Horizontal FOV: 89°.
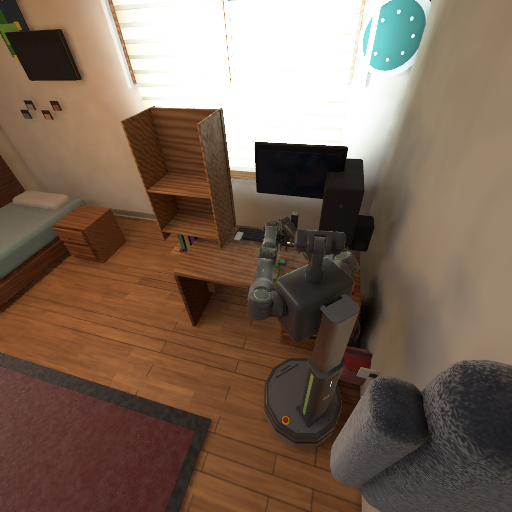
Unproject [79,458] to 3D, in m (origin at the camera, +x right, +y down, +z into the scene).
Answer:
(-1.182, 1.356, 1.746)

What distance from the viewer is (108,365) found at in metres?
2.24

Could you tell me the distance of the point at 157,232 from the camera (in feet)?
11.91

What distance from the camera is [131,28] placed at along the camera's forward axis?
7.377ft

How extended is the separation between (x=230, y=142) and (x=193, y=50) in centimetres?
79.1

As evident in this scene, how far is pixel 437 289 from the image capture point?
1016 millimetres

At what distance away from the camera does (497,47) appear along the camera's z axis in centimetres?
86.3

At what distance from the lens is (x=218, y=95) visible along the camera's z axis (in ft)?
7.92

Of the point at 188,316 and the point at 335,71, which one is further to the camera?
the point at 188,316

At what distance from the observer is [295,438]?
1.58 m

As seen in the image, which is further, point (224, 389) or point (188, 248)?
point (188, 248)

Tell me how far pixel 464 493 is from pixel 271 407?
4.946 ft

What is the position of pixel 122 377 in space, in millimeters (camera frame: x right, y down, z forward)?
(-1103, 1004, 2154)

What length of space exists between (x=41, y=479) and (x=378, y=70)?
12.133 ft

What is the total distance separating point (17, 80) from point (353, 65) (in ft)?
11.85

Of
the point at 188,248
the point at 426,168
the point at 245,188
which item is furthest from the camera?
the point at 245,188

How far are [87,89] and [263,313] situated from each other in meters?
3.25

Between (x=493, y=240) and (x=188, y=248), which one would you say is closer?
(x=493, y=240)

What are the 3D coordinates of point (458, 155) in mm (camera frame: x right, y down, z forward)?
(789, -391, 1016)

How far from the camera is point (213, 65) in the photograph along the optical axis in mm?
2265

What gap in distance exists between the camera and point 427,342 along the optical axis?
1.03 meters

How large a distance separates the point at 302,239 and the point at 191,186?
50.14 inches

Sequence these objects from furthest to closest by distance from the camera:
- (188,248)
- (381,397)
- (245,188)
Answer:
(245,188) > (188,248) > (381,397)
